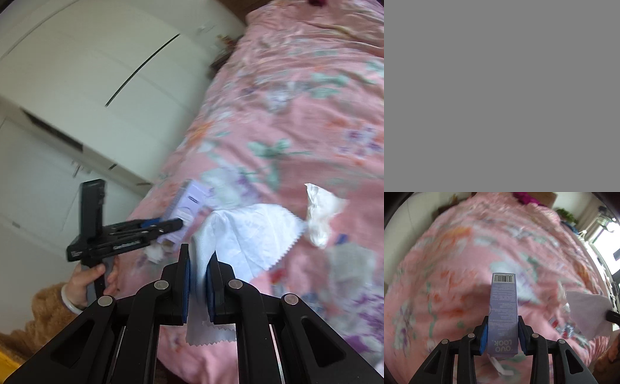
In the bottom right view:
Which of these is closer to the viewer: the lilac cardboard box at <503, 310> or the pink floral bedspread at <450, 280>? The lilac cardboard box.
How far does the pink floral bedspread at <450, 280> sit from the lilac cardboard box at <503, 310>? ~4.2 in.
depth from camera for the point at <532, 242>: ~12.7 in.
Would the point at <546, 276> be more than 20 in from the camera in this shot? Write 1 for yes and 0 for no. 0
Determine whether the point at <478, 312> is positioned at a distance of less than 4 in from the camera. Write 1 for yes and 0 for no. 0
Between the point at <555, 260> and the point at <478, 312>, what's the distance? ~14.1 in.
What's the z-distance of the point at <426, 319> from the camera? ~4.6 in.
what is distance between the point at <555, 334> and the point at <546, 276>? ~7.1 in.
